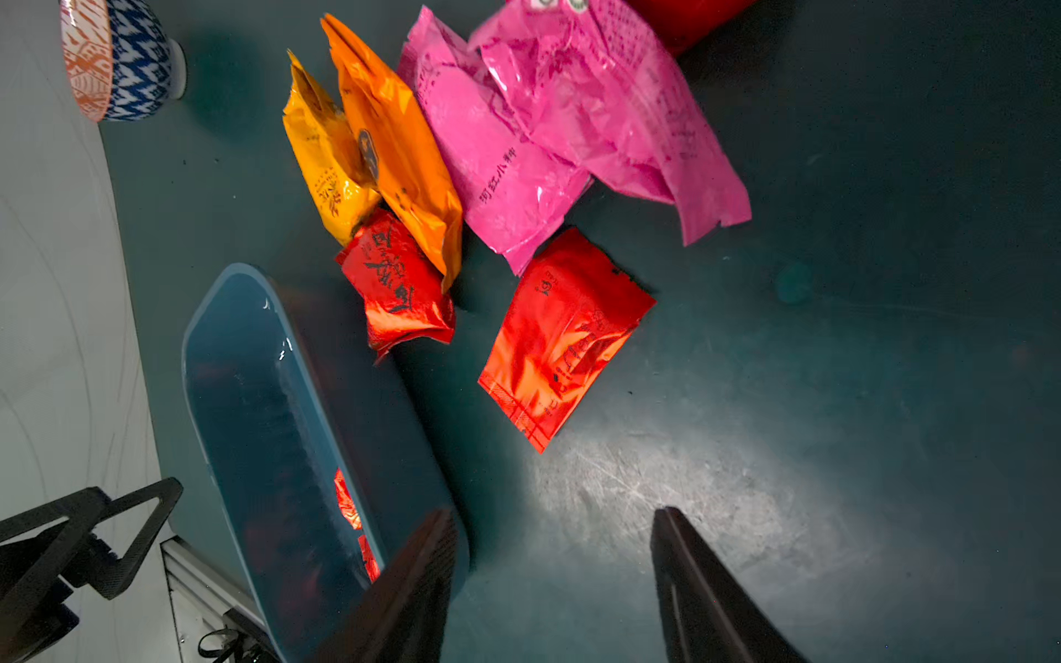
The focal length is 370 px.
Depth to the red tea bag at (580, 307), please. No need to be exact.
17 cm
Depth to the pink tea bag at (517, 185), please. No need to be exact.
17 cm
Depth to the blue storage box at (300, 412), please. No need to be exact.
33 cm
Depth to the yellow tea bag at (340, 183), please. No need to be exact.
21 cm
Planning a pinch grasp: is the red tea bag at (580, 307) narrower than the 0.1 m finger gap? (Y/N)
Y
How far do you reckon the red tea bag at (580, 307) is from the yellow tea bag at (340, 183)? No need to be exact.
16 cm
